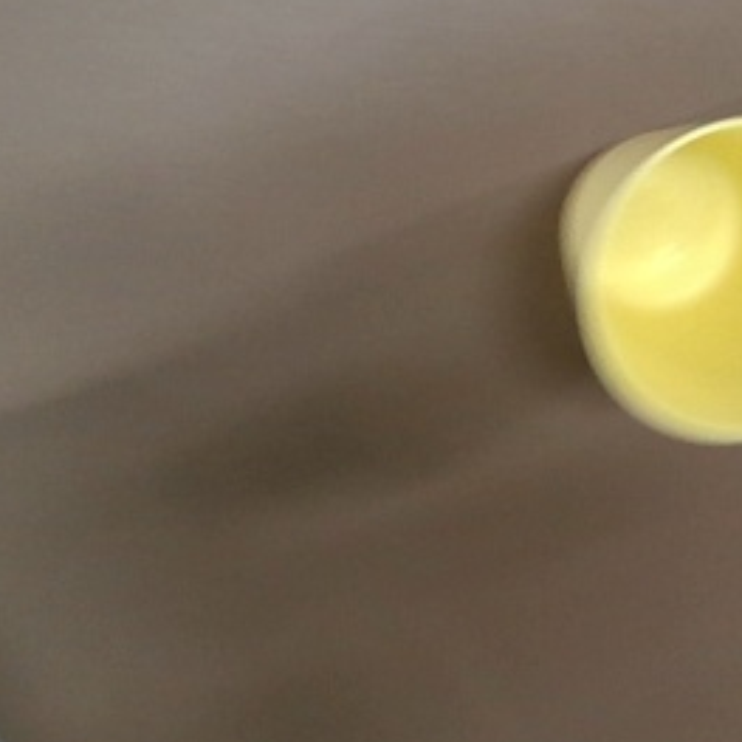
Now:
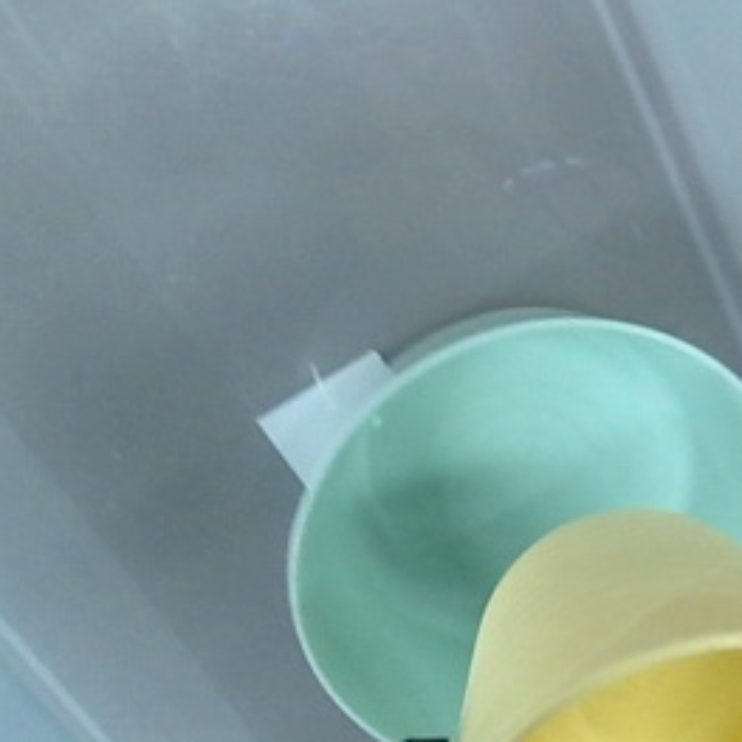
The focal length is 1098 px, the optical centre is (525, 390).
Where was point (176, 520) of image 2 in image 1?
out of view
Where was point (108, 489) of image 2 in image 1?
out of view
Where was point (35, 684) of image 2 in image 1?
out of view
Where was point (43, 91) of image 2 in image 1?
out of view
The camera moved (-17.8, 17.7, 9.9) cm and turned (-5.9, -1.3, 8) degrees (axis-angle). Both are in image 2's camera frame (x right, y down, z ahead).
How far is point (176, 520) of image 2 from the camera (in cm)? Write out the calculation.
Same point in image 1: out of view, so can't triangulate
Depth by eye ≈ 28.3 cm
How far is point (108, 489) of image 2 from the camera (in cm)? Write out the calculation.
Same point in image 1: out of view, so can't triangulate
Depth by eye ≈ 27.7 cm
